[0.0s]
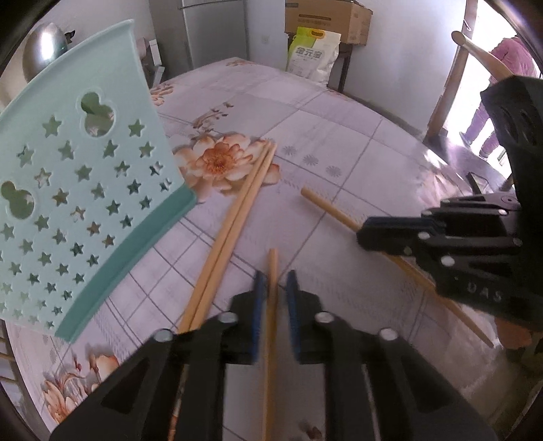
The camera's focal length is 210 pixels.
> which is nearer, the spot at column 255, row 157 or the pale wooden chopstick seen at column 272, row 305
the pale wooden chopstick seen at column 272, row 305
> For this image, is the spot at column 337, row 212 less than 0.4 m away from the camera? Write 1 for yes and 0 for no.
1
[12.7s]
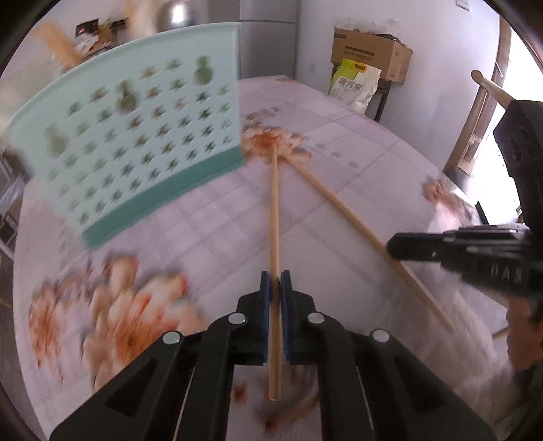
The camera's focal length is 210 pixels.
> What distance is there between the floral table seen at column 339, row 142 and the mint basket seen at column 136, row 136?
roughly 0.222 m
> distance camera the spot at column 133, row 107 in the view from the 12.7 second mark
roughly 0.098 m
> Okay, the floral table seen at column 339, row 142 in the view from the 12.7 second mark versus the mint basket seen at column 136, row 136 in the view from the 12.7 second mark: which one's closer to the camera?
the mint basket
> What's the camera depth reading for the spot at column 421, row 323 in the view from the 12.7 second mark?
roughly 0.105 m
